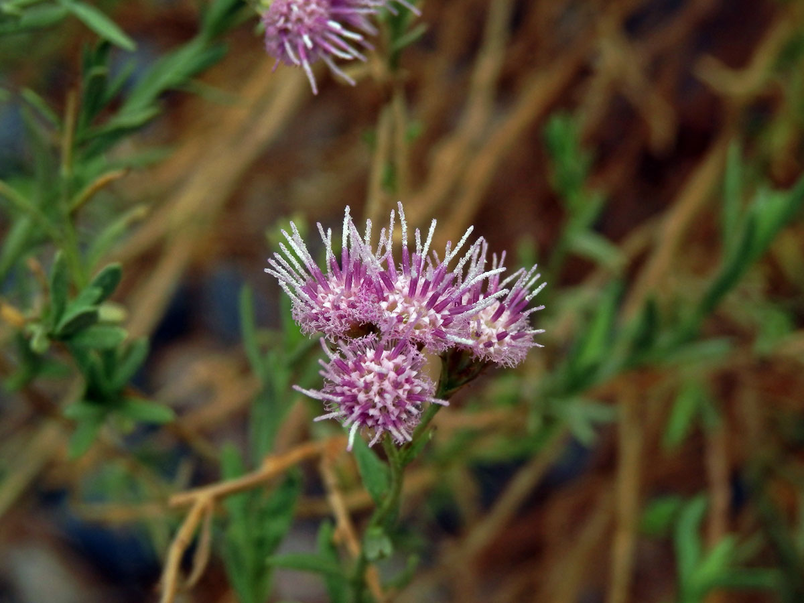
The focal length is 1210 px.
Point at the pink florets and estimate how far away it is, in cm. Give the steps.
Pixel: (401, 319)
Edges: (297, 321), (541, 307)
Size in the image = √((541 − 297)² + (321 − 307)²) = 244 px
Physical size ≈ 2.4 cm
Distance = focal length × physical size ÷ size in the image = 1210 × 2.4 ÷ 244 = 11.9 cm
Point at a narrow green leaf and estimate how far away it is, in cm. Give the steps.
Pixel: (731, 195)
Edges: (728, 248), (735, 142)
Size in the image = √((735 − 728)² + (248 − 142)²) = 106 px
Physical size ≈ 1.6 cm
Distance = focal length × physical size ÷ size in the image = 1210 × 1.6 ÷ 106 = 18.3 cm
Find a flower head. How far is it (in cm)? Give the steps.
Pixel: (375, 387)
Edges: (293, 386), (446, 402)
Size in the image = √((446 − 293)² + (402 − 386)²) = 154 px
Physical size ≈ 1.5 cm
Distance = focal length × physical size ÷ size in the image = 1210 × 1.5 ÷ 154 = 11.8 cm
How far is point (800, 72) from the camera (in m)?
0.24
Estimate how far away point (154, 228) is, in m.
0.24
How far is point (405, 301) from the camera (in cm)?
11.8
